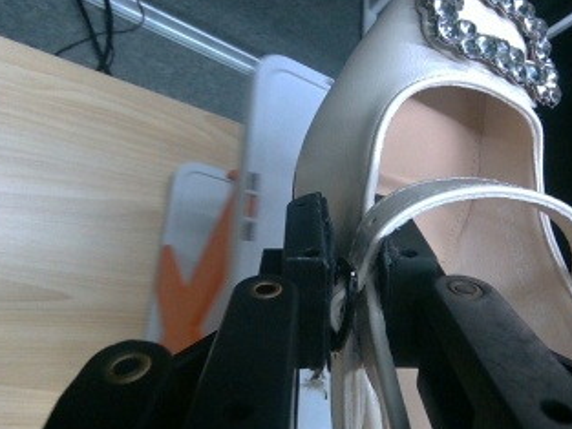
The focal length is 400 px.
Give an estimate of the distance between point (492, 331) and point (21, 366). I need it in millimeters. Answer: 308mm.
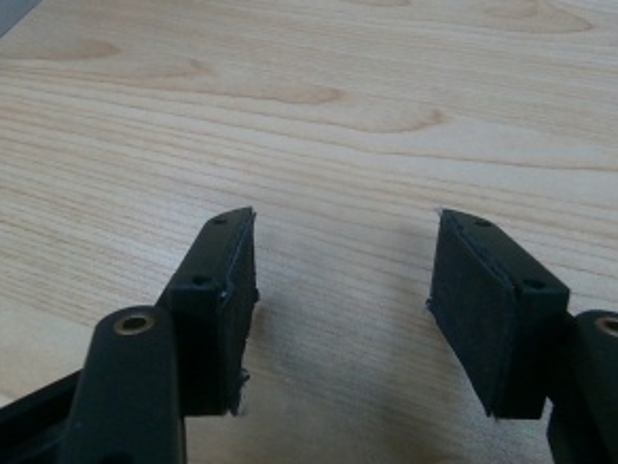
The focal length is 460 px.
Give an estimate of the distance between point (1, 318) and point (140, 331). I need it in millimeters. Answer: 68mm.
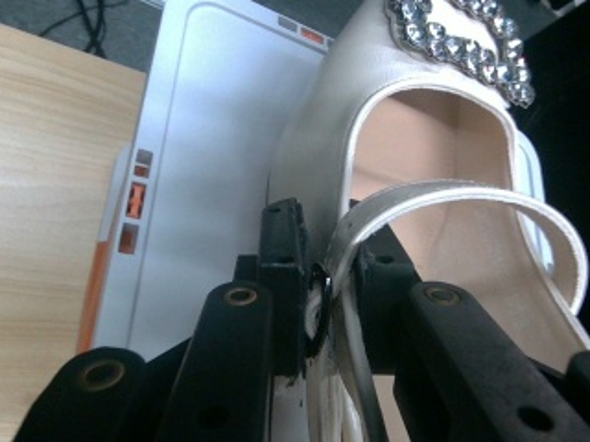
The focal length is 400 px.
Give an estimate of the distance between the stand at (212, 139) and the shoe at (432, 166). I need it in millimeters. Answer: 91mm.
